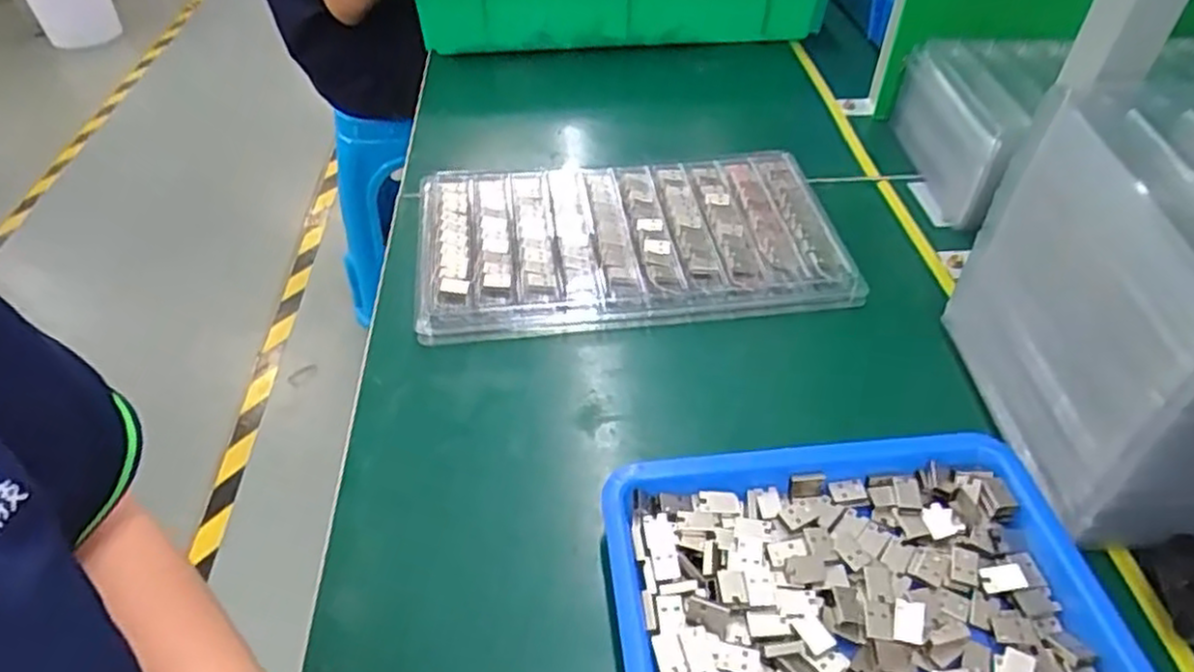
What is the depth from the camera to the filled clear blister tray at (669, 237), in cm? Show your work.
Edges: (414, 298), (854, 260)
Actual span parallel to the image plane ≈ 32.0 cm
Apparent span = √((854 − 414)² + (298 − 260)²) = 442 px
Focal length ≈ 730 px
Distance = focal length × actual span / apparent span = 730 × 32.0 / 442 = 52.9 cm
